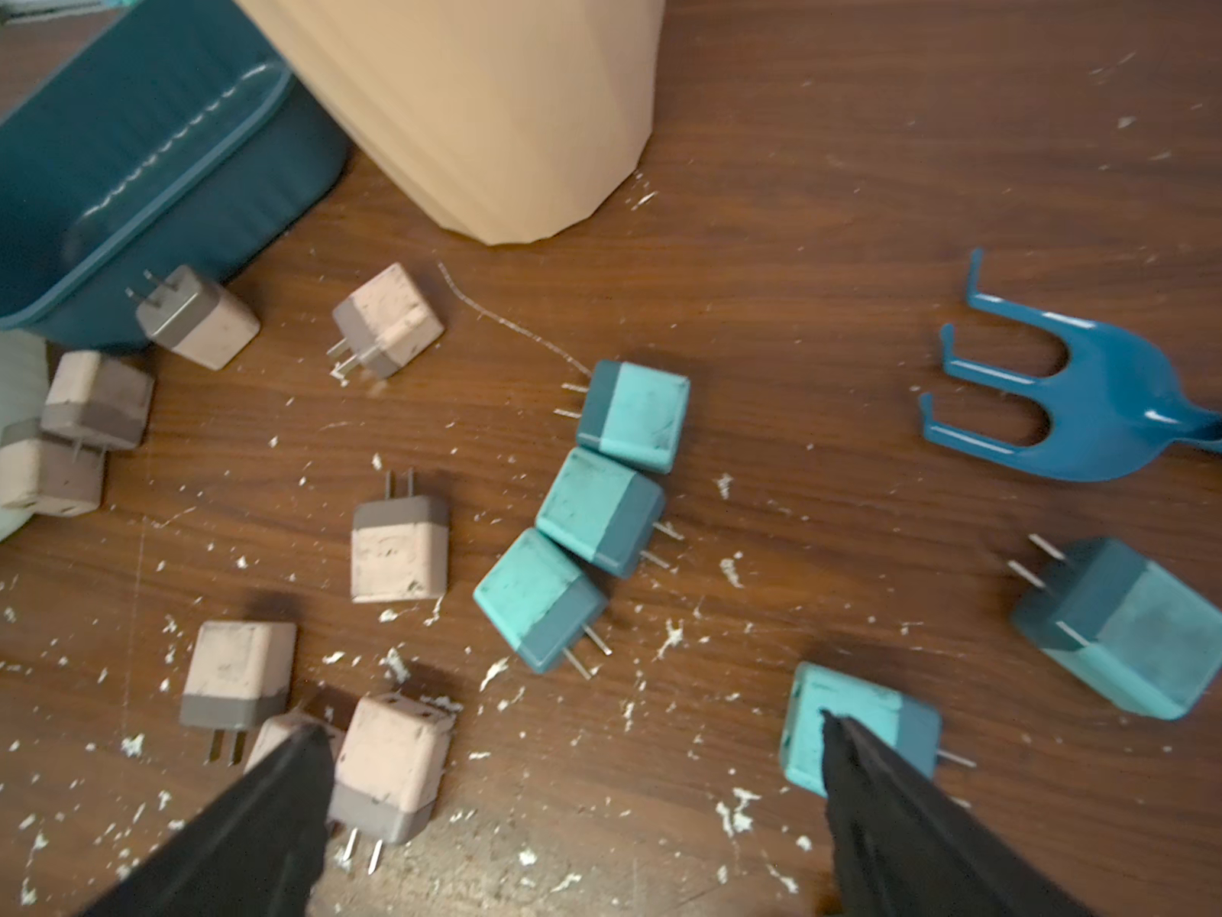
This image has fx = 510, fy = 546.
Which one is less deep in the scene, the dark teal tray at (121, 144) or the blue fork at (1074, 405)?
The blue fork, it seems.
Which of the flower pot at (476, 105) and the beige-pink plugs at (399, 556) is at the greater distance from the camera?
My answer is the beige-pink plugs.
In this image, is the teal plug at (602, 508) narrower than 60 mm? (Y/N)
Y
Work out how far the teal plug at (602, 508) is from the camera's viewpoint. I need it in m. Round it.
That's 0.23 m.
